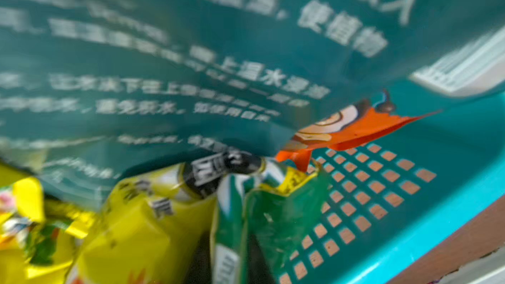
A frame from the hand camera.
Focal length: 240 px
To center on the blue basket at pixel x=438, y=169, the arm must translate right.
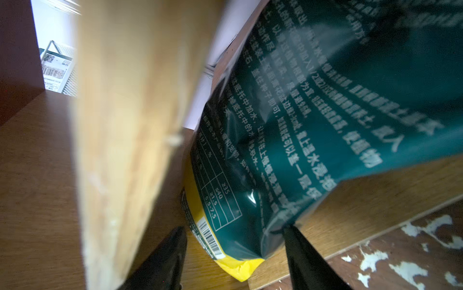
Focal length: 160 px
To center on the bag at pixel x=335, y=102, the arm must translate right.
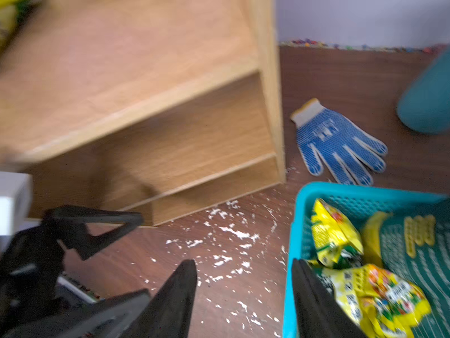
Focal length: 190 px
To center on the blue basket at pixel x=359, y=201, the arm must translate right.
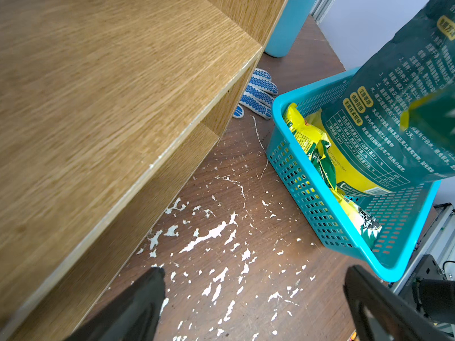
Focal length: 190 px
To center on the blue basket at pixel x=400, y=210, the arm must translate right.
